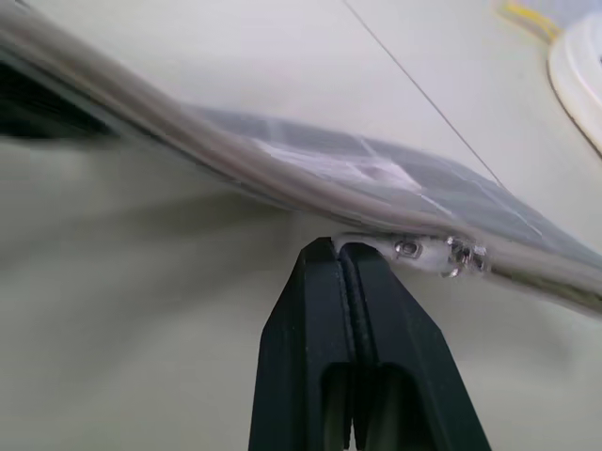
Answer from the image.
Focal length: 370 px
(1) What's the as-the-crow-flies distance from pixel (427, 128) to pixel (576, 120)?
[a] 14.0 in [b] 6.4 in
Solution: [b]
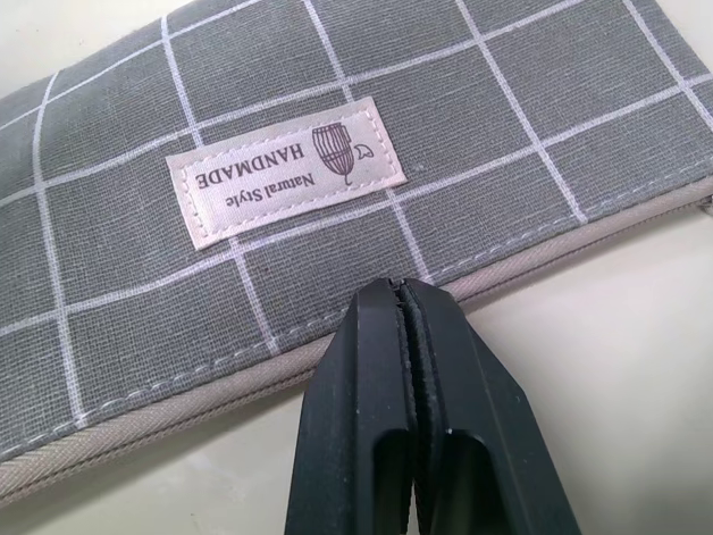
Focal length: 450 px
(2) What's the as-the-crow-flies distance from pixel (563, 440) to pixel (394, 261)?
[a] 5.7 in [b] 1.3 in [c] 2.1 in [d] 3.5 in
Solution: [c]
